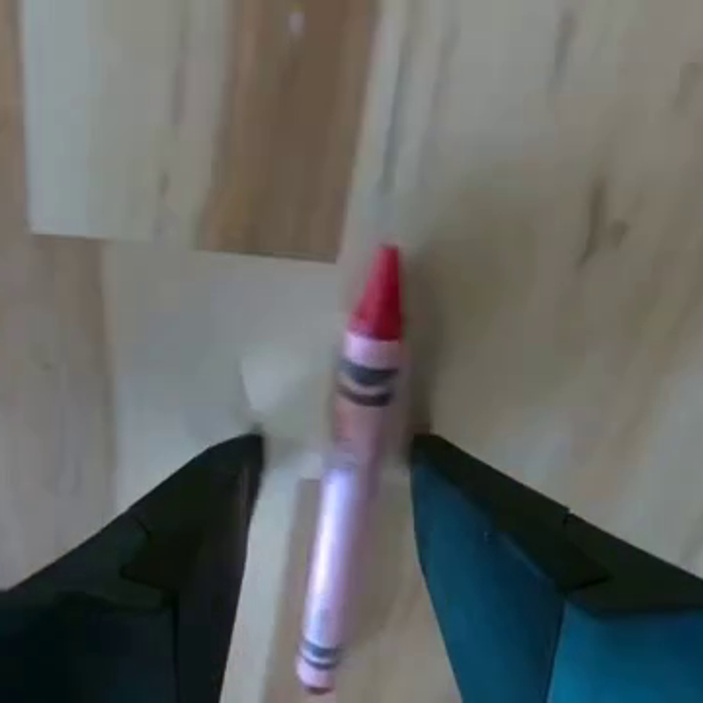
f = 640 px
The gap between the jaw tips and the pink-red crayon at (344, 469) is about 0.8 centimeters.
